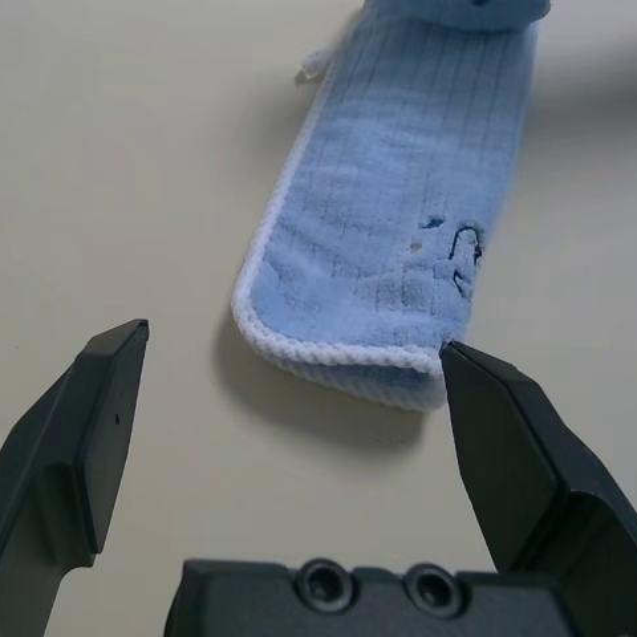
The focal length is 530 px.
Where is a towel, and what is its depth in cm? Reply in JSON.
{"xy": [353, 291], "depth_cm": 23.8}
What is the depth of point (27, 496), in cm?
7.2
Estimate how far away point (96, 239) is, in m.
0.281
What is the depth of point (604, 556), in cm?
7.5
